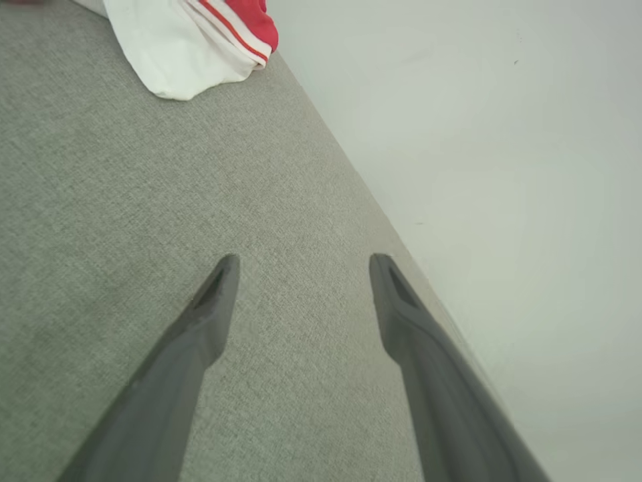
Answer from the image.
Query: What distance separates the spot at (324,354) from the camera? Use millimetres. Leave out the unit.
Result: 217
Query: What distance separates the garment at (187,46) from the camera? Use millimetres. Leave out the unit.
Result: 208
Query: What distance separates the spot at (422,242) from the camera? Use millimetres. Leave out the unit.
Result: 683
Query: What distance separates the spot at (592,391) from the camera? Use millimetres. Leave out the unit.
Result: 804
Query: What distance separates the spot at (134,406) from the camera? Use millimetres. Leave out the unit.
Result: 57
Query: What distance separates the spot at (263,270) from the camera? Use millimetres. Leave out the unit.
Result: 201
